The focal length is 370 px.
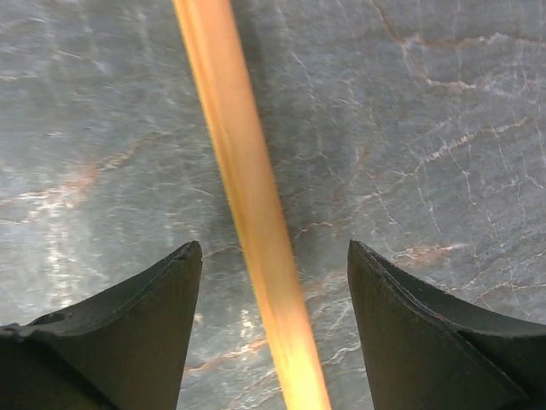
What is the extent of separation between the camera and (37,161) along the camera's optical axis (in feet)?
0.501

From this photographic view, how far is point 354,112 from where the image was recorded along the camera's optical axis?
6.63 inches

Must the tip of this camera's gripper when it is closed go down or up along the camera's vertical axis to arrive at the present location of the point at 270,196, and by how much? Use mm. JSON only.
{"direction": "up", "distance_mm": 21}

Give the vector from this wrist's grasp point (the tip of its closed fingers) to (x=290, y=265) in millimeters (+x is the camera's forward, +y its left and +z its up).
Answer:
(19, -8, -10)

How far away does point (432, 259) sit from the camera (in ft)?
0.614

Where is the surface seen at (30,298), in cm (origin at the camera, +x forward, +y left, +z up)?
(16.1, 10.7, -4.1)

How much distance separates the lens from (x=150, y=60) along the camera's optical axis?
152 millimetres

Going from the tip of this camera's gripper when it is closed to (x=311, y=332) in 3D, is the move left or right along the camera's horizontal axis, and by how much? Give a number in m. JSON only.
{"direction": "right", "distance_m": 0.019}

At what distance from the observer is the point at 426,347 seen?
0.232 feet

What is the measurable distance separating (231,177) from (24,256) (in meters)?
0.096

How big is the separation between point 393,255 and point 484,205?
0.054 m

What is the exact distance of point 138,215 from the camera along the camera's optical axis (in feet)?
0.532

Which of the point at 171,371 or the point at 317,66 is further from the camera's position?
the point at 317,66

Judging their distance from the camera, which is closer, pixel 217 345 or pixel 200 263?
pixel 200 263

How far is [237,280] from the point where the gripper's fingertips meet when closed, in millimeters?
35

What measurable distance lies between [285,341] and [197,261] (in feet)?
0.207

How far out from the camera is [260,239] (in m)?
0.161

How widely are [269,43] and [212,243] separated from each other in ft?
0.300

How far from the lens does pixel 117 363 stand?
0.072m

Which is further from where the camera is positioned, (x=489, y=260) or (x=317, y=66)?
(x=489, y=260)

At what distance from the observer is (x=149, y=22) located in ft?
0.492

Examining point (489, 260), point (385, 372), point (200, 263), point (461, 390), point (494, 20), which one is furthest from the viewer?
point (489, 260)

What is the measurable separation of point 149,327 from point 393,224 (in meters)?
0.130

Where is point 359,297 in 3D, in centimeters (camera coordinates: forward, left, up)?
(12.7, -3.0, -3.2)

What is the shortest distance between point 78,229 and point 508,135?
20.8cm

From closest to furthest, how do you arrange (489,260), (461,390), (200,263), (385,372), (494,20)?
(461,390)
(385,372)
(200,263)
(494,20)
(489,260)

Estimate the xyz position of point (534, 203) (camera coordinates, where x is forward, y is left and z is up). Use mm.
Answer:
(190, -137, 1)
